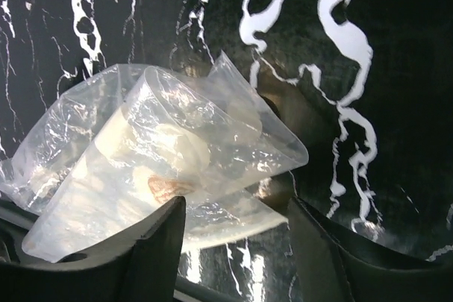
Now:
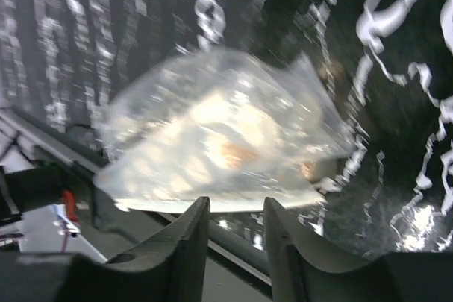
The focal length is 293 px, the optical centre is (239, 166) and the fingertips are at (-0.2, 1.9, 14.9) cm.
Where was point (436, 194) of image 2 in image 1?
[352, 199]
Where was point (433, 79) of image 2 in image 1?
[325, 79]
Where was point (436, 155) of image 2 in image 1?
[343, 159]
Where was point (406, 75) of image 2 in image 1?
[299, 79]
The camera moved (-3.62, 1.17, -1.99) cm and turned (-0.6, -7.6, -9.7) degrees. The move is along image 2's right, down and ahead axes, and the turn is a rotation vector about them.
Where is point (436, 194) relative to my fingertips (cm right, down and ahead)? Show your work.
Same point in image 1: (352, 199)
Lens distortion: small
With the camera's turn undone = (352, 199) rotated by (0.6, 7.6, 9.7) degrees = (391, 221)
Parallax in x = 391 - 436 = -45 px
Pixels from centre = 391 - 239 = 152 px
Depth = (focal length × move right - pixels from centre × move ahead) / parallax = (293 × (-3.62) - 152 × (-1.99)) / (-45) = (-1060.66 - (-302.48)) / (-45) = -758.18 / (-45) = 16.8 cm
Right of the camera ≈ 11.5 cm
Down from the camera ≈ 1.6 cm
From the fingertips = (right, down, depth) - fingertips = (11.5, 1.6, 16.8) - (-0.2, 1.9, 14.9) = (11.7, -0.3, 1.9) cm
If I closed now, would that point be between the fingertips? no
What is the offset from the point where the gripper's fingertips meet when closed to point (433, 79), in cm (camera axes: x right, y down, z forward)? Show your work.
Same point in image 1: (325, 79)
Lens distortion: small
With the camera's turn undone = (325, 79) rotated by (0.6, 7.6, 9.7) degrees = (384, 91)
Parallax in x = 384 - 433 = -49 px
Pixels from centre = 384 - 239 = 145 px
Depth = (focal length × move right - pixels from centre × move ahead) / parallax = (293 × (-3.62) - 145 × (-1.99)) / (-49) = (-1060.66 - (-288.55)) / (-49) = -772.11 / (-49) = 15.8 cm
Right of the camera ≈ 10.7 cm
Down from the camera ≈ -4.7 cm
From the fingertips = (right, down, depth) - fingertips = (10.7, -4.7, 15.8) - (-0.2, 1.9, 14.9) = (10.9, -6.6, 0.9) cm
If I closed now, would that point be between the fingertips? no
